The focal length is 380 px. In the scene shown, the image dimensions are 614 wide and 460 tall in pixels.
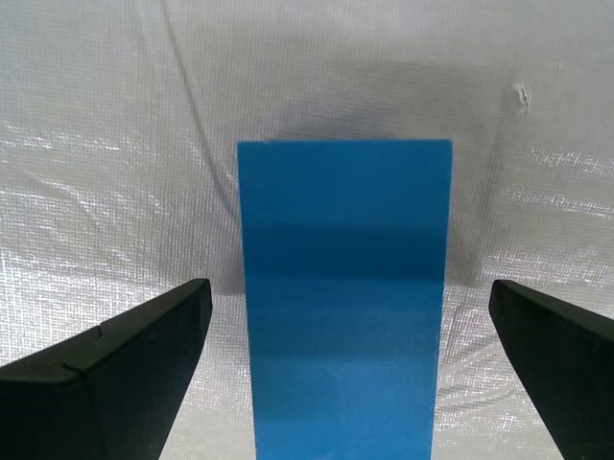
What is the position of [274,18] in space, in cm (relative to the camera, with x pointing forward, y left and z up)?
(9.8, 1.0, 5.6)

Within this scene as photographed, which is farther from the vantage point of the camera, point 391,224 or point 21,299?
point 21,299

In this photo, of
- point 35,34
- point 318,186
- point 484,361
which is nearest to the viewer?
point 318,186

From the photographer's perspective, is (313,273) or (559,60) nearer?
(313,273)

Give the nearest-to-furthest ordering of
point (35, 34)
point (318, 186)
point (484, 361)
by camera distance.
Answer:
1. point (318, 186)
2. point (35, 34)
3. point (484, 361)

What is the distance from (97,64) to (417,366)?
11.0 cm

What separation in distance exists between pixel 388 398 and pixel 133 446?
0.167 ft

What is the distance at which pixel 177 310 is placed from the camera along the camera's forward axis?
0.279ft

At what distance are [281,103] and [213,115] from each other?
19 mm

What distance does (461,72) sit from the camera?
0.102m

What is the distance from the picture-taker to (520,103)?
10.4cm

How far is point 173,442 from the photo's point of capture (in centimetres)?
12.9

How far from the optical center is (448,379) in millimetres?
125

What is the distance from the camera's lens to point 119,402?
65 mm

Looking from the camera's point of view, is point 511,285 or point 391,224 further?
point 511,285

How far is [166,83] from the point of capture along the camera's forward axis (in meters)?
0.102

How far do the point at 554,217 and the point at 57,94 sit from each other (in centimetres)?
14.6

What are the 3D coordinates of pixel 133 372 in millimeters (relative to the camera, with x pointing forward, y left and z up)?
(69, 33, -26)

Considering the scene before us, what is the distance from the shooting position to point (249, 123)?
105 millimetres

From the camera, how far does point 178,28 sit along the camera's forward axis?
0.323 ft

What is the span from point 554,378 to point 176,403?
0.278ft

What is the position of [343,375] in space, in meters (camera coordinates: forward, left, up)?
(0.079, -0.006, -0.030)

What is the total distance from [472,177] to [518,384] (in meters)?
0.073
